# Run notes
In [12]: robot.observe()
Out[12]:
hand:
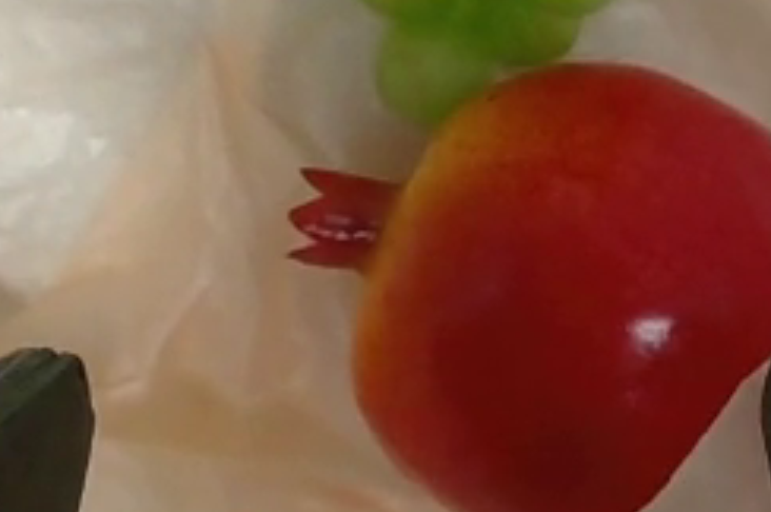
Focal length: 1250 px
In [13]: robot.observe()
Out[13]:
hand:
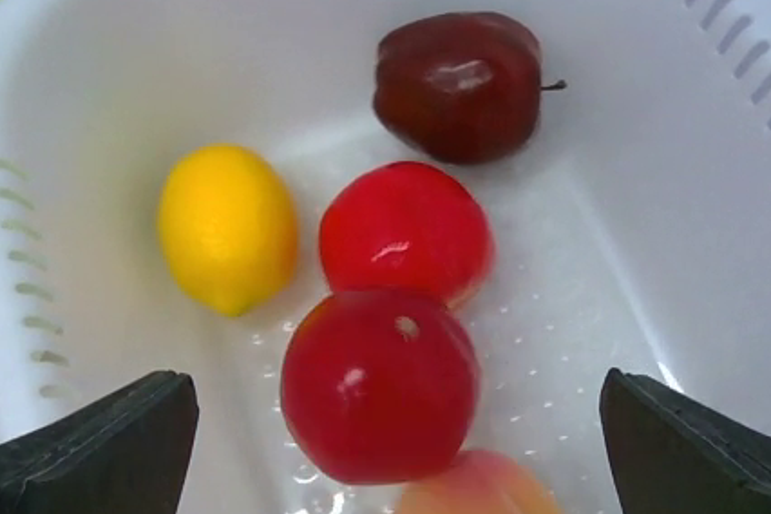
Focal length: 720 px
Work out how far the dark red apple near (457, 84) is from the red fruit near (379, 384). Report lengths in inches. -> ~6.4 inches.
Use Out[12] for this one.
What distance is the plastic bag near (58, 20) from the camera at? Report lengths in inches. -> ~8.0 inches.
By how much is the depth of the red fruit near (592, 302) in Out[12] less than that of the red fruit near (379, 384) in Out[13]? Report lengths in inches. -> 2.9 inches.
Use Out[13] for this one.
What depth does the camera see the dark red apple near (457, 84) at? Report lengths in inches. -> ~13.0 inches.
